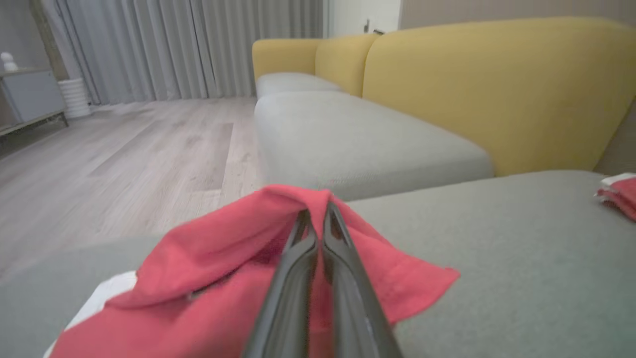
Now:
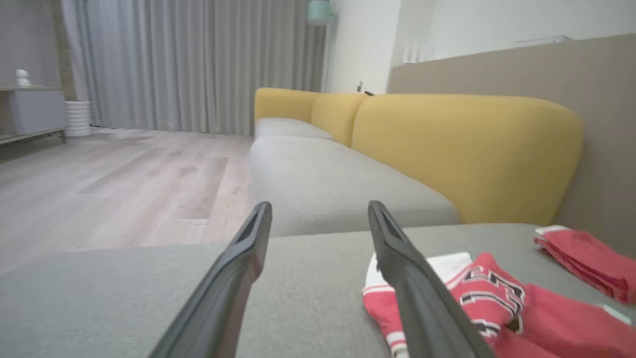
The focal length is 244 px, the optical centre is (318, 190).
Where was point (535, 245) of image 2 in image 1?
[598, 197]
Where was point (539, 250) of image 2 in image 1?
[603, 203]
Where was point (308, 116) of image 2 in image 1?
[312, 67]
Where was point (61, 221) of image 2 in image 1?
[76, 207]
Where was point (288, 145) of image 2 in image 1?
[294, 102]
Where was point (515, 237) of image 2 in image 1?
[570, 189]
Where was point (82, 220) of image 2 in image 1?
[96, 203]
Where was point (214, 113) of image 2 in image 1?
[212, 75]
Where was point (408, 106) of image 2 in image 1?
[428, 41]
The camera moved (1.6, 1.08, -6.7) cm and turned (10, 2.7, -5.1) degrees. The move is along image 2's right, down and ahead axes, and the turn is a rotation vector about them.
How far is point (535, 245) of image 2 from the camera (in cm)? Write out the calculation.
Match in image 1: (598, 197)
Lens distortion: too large to triangulate
Depth ≈ 44.3 cm
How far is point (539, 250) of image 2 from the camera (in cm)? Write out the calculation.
Match in image 1: (603, 203)
Lens distortion: too large to triangulate
Depth ≈ 43.5 cm
